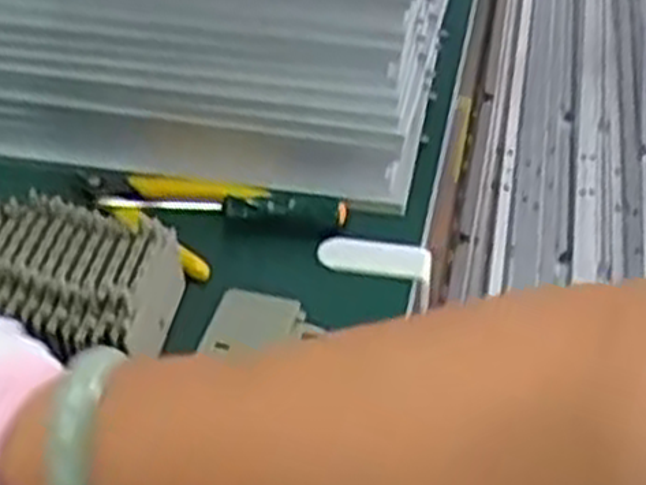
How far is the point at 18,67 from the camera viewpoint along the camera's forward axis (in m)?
0.64

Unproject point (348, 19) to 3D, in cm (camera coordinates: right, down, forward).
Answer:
(1.4, -11.9, 57.7)

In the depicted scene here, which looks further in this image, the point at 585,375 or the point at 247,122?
the point at 247,122

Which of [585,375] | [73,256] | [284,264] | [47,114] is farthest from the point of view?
[47,114]

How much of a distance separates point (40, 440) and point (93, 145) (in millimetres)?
311

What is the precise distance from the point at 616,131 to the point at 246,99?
44.2 centimetres

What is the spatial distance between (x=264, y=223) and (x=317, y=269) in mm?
42

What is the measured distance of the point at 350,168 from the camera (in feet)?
2.05

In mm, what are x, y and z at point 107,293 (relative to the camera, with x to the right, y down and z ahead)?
(-101, 24, 498)

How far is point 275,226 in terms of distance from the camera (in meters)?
0.60

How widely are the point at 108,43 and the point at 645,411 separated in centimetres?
40.7

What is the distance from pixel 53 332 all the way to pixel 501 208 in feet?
1.51

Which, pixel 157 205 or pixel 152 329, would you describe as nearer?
pixel 152 329

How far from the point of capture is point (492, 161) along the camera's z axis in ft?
3.06

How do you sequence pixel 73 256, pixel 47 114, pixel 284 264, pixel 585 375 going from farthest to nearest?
pixel 47 114 → pixel 284 264 → pixel 73 256 → pixel 585 375

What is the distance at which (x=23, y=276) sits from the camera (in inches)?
19.96

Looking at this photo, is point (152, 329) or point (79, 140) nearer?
point (152, 329)

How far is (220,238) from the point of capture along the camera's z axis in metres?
0.60

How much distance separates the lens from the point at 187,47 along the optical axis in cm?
60.9

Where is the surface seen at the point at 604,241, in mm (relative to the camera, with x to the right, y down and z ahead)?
(223, -1, 853)

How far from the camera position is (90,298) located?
497 millimetres

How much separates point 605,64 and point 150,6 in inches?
20.97

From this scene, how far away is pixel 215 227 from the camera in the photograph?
0.60m
